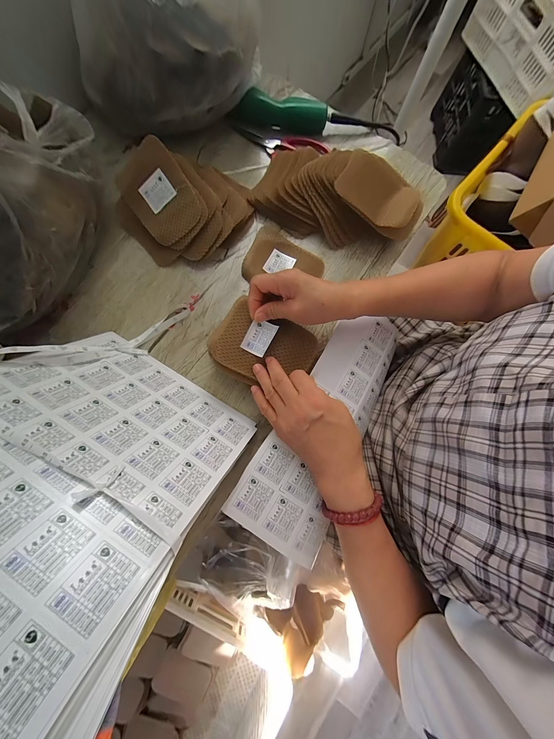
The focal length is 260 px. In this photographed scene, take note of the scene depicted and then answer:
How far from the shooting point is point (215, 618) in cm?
64.7

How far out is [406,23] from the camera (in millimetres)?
1196

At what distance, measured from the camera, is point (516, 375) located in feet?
0.63

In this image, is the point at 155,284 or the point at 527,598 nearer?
the point at 527,598

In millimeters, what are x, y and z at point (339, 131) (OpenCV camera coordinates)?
(118, -448, 482)

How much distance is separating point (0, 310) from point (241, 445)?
30.7 centimetres

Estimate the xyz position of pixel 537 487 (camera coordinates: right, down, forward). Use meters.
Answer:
(0.153, 0.070, 0.151)

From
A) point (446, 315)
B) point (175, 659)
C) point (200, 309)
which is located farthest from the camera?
point (175, 659)

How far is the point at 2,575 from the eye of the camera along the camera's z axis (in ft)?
0.51

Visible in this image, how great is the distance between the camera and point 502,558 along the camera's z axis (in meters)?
0.16

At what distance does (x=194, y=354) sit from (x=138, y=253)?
0.648 feet

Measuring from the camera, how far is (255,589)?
0.60m

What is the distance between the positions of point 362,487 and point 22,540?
268 millimetres

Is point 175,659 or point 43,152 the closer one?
point 43,152

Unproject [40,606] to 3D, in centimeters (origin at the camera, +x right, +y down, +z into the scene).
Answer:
(-14.0, 14.0, 15.2)

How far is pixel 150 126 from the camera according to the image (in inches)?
16.69

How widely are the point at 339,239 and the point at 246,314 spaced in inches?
8.35

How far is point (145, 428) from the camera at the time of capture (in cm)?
27.1

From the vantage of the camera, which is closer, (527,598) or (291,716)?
(527,598)

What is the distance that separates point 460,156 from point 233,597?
1.77 metres

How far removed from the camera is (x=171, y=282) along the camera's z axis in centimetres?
40.2

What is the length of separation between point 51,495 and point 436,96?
2.10 m

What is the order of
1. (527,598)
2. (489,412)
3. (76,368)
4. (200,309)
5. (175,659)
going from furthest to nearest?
(175,659)
(200,309)
(76,368)
(489,412)
(527,598)
